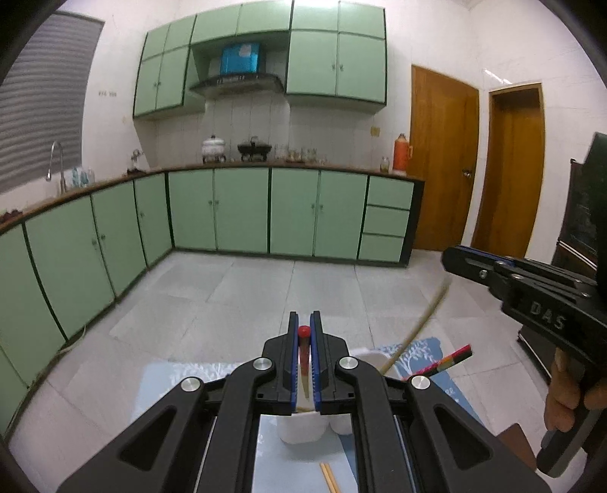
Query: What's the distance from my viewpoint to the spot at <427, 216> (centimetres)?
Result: 226.4
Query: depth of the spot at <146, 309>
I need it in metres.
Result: 1.198
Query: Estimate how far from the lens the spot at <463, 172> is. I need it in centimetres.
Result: 201.4
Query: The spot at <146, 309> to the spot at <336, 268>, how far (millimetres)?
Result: 1446
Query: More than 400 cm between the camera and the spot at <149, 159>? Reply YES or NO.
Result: NO
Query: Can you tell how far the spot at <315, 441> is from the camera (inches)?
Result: 10.1
